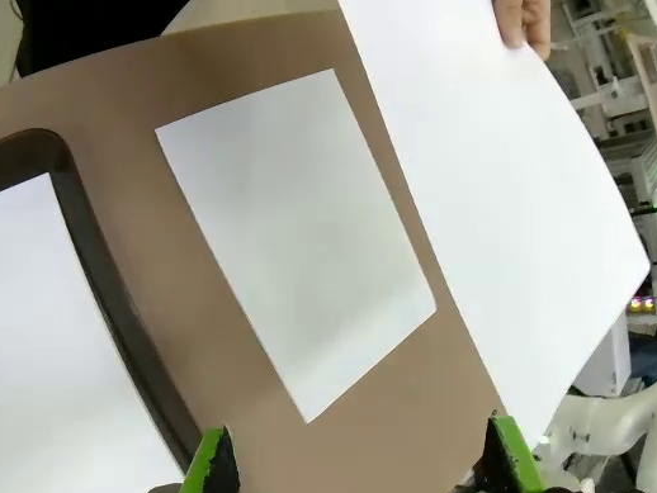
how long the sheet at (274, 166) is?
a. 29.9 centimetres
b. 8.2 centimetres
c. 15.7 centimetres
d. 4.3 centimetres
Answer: a
